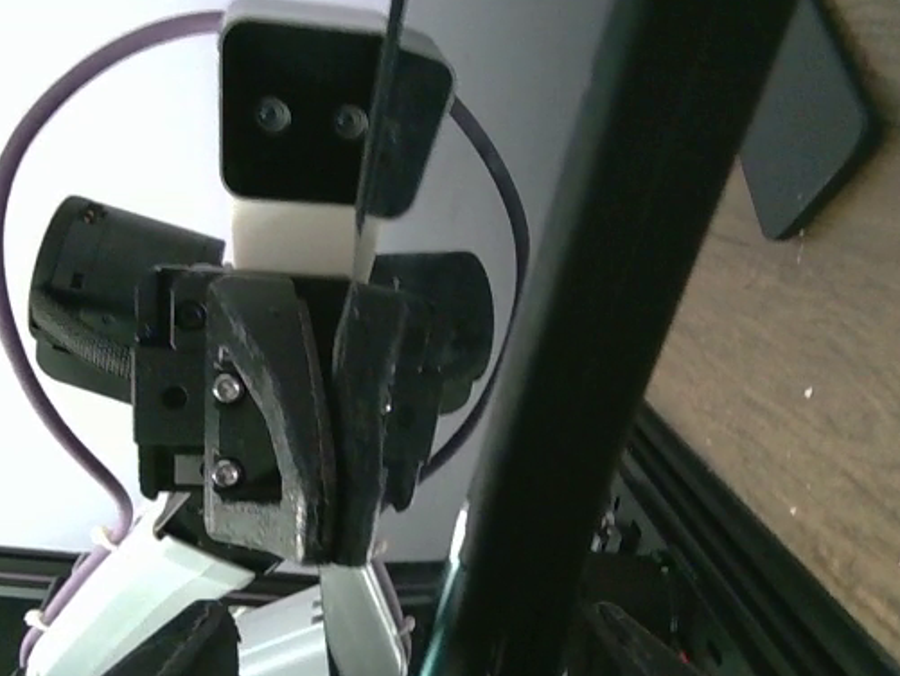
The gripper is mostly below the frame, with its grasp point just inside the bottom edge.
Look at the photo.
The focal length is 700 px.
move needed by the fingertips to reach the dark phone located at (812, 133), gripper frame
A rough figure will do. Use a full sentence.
Move the gripper 19 centimeters right, 4 centimeters up and 27 centimeters forward.
